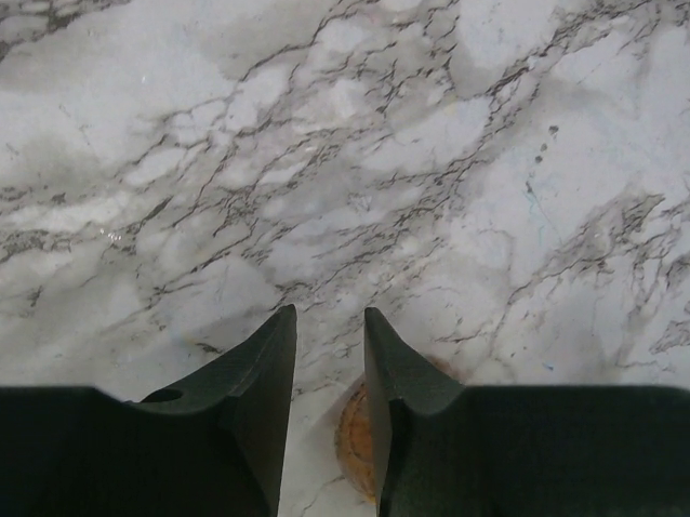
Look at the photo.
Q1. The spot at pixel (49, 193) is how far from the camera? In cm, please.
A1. I'd say 15.1 centimetres.

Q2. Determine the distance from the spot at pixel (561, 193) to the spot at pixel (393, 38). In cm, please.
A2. Looks like 12.6 centimetres.

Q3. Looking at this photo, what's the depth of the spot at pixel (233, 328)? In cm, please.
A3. The depth is 17.7 centimetres.

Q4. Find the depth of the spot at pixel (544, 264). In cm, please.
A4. About 23.4 centimetres.

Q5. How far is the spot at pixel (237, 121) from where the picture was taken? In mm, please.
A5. Estimated at 171 millimetres.

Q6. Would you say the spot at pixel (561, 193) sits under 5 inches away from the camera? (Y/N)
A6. N.

